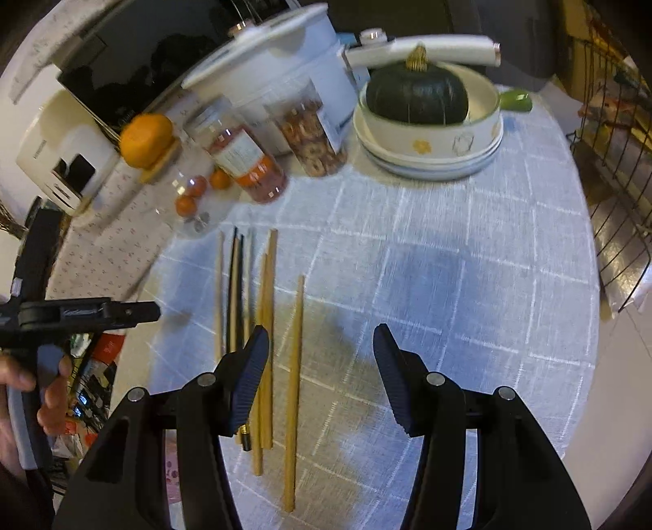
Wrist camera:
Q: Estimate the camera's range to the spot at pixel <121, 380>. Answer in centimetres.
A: Estimated at 31.4 centimetres.
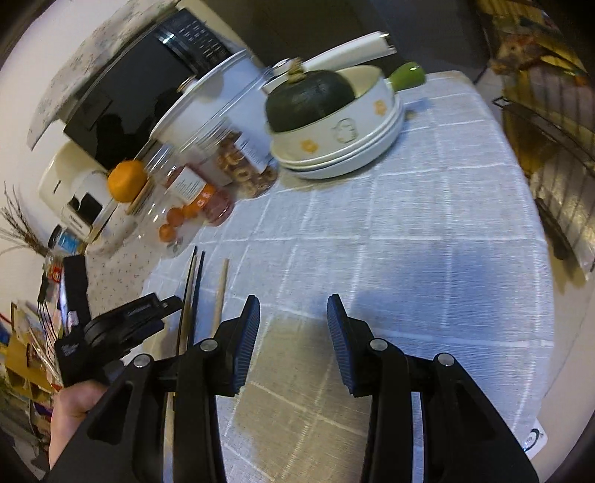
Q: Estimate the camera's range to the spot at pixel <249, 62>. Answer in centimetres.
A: Estimated at 27.4 centimetres.
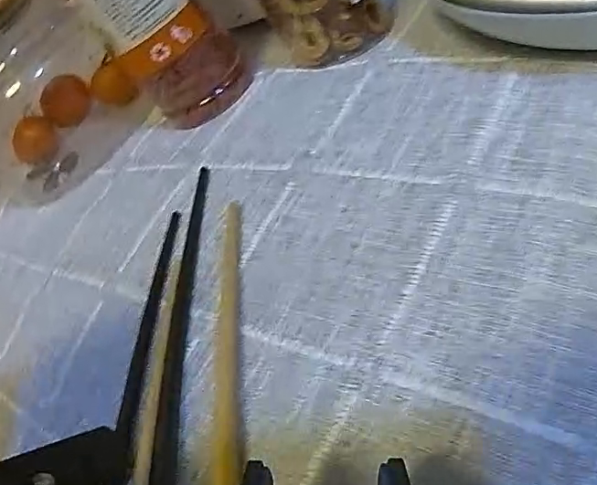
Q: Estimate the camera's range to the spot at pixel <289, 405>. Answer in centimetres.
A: Estimated at 16.2 centimetres.
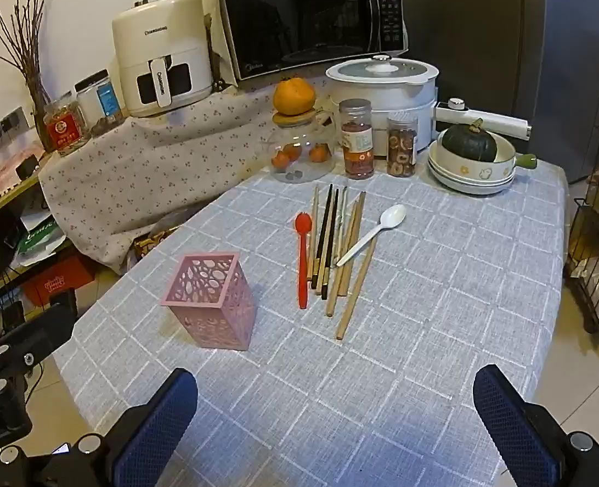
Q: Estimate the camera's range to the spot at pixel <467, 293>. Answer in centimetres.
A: Estimated at 39.7 centimetres.
